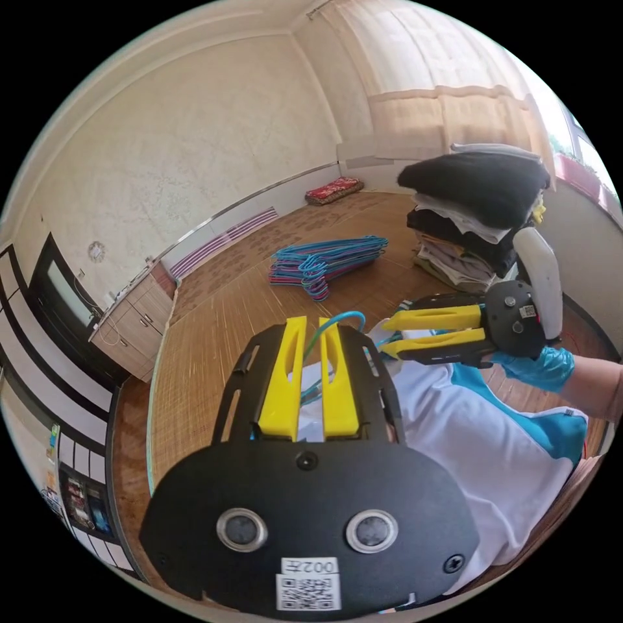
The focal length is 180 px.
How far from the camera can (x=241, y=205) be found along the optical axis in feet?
5.14

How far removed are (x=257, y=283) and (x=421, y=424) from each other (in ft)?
2.79

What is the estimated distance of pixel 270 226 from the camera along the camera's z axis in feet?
5.46

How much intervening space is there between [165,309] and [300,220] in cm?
144.7

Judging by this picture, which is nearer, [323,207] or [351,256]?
[351,256]

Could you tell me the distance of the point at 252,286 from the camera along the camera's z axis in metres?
0.87

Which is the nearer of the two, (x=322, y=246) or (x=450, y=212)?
(x=450, y=212)

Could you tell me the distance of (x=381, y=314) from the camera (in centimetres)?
49.0

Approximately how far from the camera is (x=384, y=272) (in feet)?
2.02

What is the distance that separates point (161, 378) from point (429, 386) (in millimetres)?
993

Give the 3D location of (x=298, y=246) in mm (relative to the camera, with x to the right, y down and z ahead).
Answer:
(-61, -287, 726)

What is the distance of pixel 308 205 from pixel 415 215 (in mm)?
1658

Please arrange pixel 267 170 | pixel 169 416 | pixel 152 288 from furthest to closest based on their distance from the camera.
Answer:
pixel 267 170, pixel 152 288, pixel 169 416

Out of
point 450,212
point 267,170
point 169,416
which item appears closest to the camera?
point 450,212

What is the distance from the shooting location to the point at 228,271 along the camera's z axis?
3.895ft

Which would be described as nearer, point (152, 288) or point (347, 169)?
point (152, 288)

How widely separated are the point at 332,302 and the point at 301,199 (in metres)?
1.76

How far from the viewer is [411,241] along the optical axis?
0.70 m

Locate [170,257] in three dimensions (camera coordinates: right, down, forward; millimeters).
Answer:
(-1456, -590, 1463)

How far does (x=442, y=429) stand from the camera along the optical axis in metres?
0.24

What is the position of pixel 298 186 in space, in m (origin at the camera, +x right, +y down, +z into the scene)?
(-0.170, -1.417, 1.709)

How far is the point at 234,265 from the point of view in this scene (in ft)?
4.00

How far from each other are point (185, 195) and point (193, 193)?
8.5 centimetres
